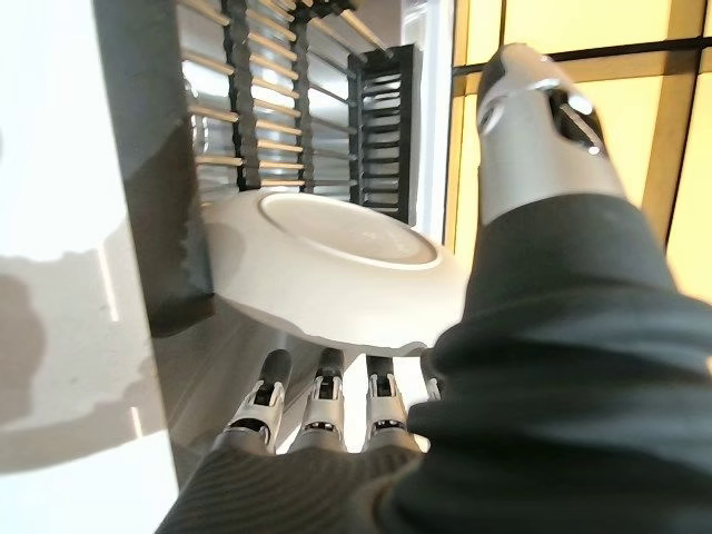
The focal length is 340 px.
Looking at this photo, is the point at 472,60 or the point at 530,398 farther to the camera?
the point at 472,60

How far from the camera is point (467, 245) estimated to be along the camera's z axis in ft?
1.77

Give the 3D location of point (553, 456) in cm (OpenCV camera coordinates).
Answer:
(2.7, 2.5, 4.6)

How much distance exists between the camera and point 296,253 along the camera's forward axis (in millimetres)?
133

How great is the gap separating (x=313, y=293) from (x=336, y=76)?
0.914ft

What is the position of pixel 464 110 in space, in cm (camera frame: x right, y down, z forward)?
(16.9, -23.3, 49.6)

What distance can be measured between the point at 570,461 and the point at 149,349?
97mm

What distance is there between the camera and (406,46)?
1.133 feet

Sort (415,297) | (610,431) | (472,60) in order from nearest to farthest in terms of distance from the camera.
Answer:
(610,431)
(415,297)
(472,60)

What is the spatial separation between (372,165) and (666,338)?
35.6 cm

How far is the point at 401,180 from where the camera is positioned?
0.37 metres

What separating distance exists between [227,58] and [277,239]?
0.447 ft

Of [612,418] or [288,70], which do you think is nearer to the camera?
[612,418]

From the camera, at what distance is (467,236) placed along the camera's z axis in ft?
1.76

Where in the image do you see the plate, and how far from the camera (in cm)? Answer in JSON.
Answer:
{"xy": [335, 268], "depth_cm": 12.7}

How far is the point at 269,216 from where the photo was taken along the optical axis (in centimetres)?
15.1

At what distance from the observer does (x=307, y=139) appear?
294 mm

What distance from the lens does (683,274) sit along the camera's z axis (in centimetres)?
43.5
